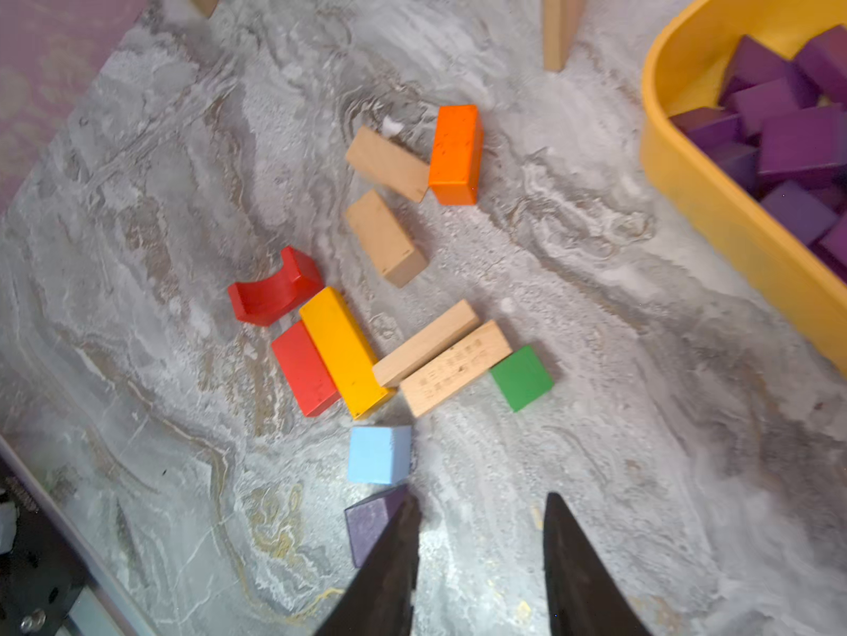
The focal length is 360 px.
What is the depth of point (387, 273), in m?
0.242
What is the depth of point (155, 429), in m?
0.289
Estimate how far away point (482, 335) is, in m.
0.234
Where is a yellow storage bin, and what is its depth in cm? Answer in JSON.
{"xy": [724, 215], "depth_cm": 18.8}
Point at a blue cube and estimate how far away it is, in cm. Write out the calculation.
Position in the image: (381, 444)
Edges: (349, 453), (410, 455)
Apparent span = sqrt((410 - 349)^2 + (455 - 453)^2) = 61 px
Real span ≈ 3.8 cm
Distance = focal length * real span / apparent span = 360 * 3.8 / 61 = 22.4 cm
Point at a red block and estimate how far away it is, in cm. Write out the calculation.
Position in the image: (297, 354)
Edges: (286, 331), (324, 411)
Apparent span = sqrt((324 - 286)^2 + (411 - 331)^2) = 89 px
Real span ≈ 6.3 cm
Distance = focal length * real span / apparent span = 360 * 6.3 / 89 = 25.5 cm
